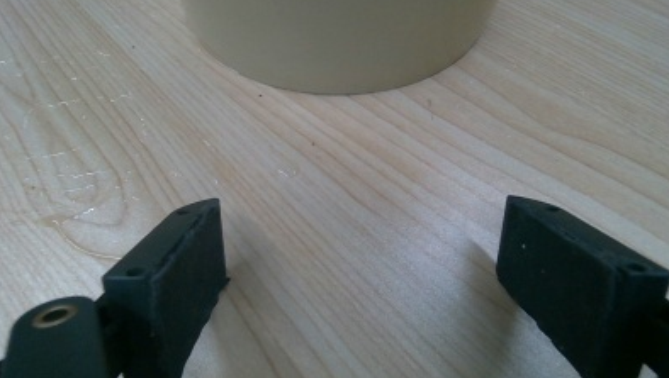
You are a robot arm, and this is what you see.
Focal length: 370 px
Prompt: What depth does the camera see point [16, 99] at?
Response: 13.3 cm

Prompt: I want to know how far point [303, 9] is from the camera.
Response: 10.6 cm

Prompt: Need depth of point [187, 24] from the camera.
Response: 15.4 cm

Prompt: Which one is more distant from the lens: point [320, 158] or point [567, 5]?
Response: Point [567, 5]

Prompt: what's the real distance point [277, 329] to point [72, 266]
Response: 6.2 cm

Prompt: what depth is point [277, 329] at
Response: 9.5 cm

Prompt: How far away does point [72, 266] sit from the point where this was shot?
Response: 10.2 cm

